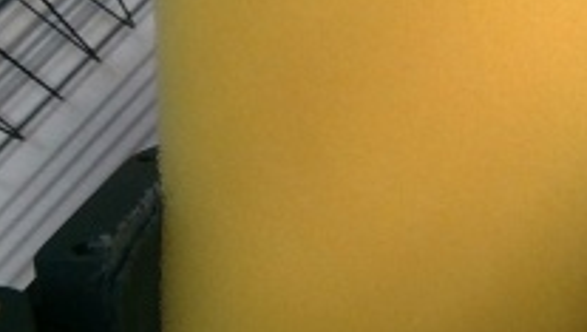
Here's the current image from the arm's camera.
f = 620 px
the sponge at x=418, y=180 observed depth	6.9 cm
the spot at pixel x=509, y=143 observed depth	6.8 cm
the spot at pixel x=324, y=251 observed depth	7.0 cm
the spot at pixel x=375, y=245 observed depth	6.9 cm
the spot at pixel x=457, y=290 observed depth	6.8 cm
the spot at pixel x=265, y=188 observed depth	7.1 cm
